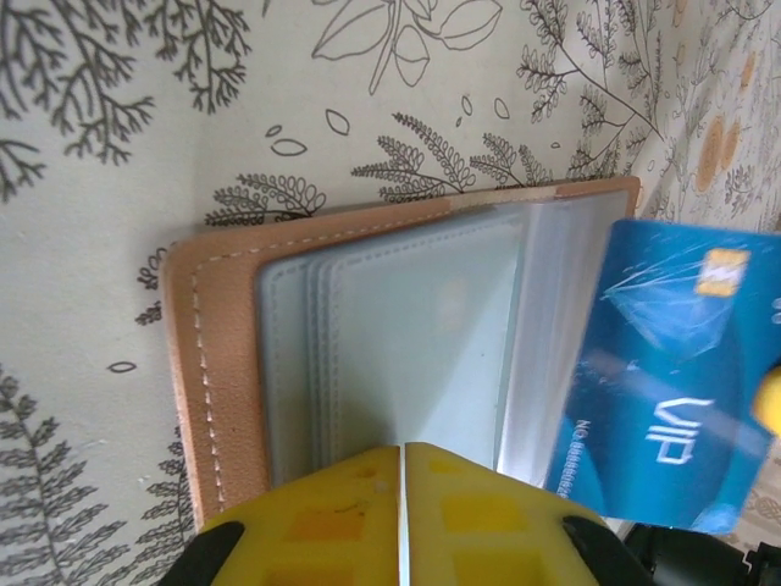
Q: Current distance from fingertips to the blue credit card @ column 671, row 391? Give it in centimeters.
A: 7.9
